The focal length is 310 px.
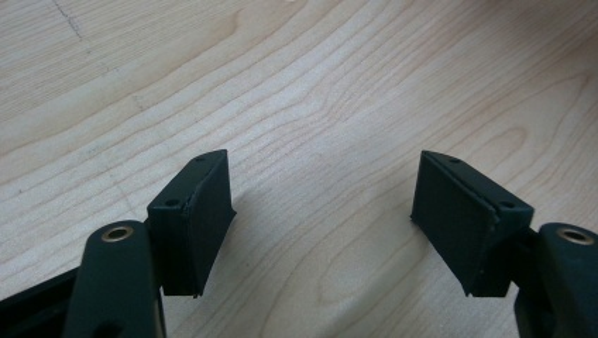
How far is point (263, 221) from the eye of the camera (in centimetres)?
10.4

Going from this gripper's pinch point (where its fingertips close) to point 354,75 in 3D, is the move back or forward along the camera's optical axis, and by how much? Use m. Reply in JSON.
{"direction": "forward", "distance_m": 0.023}

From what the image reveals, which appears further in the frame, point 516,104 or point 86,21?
point 86,21

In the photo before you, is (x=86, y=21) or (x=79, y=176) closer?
(x=79, y=176)

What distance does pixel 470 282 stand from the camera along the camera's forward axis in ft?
0.229

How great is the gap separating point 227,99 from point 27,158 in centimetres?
7.9

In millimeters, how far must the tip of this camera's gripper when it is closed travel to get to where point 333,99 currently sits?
36

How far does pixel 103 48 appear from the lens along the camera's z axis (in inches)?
5.64

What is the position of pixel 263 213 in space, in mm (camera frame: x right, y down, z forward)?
(-12, 15, 106)

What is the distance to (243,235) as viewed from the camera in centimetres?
10.2

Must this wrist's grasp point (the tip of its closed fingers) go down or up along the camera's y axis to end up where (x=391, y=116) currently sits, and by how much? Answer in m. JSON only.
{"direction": "up", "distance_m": 0.024}

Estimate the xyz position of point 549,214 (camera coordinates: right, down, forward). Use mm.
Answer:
(87, 16, 105)

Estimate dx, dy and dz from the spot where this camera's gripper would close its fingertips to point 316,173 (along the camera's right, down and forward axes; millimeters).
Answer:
(-3, 0, 1)

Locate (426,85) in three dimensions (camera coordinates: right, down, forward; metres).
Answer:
(0.055, -0.037, 0.132)

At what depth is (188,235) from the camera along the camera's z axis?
6.6 cm

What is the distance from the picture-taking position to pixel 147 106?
0.127m

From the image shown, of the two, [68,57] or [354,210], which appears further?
[68,57]

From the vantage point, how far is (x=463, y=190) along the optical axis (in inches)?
2.82

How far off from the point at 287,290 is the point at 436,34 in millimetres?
136

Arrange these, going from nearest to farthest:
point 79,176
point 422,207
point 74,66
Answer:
point 422,207, point 79,176, point 74,66

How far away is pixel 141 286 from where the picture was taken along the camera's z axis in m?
0.052

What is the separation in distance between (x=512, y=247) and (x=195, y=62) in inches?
5.33

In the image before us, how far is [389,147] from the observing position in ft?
0.387

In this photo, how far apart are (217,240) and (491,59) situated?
0.142 m

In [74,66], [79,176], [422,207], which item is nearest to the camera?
[422,207]
